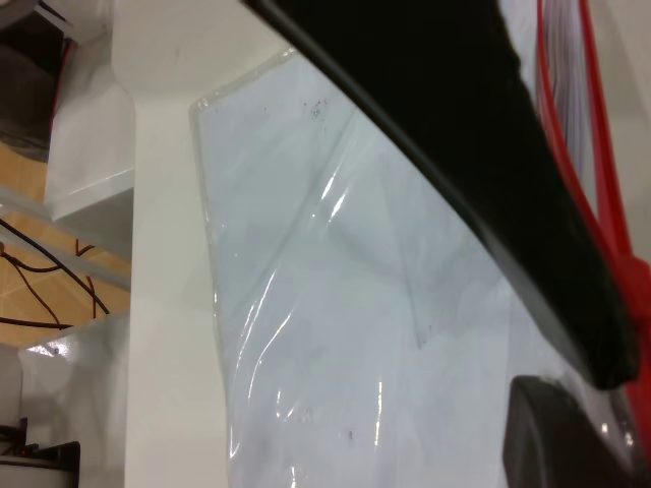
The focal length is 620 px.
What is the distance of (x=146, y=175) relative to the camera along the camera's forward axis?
0.378 m

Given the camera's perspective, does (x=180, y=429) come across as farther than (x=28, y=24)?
No

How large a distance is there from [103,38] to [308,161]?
2.796ft

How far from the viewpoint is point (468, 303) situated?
0.244m

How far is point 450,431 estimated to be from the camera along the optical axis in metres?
0.231

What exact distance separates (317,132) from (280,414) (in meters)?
0.140

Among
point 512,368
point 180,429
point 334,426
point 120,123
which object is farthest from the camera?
point 120,123

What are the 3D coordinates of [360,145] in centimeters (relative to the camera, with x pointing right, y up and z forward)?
(2.0, 5.0, 29.9)

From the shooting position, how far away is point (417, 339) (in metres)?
0.250

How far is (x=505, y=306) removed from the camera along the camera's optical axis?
0.236 metres

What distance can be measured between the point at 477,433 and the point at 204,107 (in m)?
0.245

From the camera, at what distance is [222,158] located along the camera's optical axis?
349 mm

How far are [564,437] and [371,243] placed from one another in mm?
181

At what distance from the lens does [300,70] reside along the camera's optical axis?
1.109 ft

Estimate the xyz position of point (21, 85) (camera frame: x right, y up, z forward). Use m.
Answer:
(-0.478, 0.262, 1.002)

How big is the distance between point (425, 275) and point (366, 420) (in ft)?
0.210

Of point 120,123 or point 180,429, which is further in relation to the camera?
point 120,123

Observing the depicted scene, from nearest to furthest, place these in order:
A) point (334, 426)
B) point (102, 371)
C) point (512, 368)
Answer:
point (512, 368), point (334, 426), point (102, 371)

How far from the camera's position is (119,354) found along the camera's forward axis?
692mm

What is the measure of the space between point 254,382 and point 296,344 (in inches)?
1.08

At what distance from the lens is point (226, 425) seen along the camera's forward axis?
287 millimetres

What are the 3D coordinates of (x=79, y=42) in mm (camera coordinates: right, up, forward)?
(-406, 351, 1058)
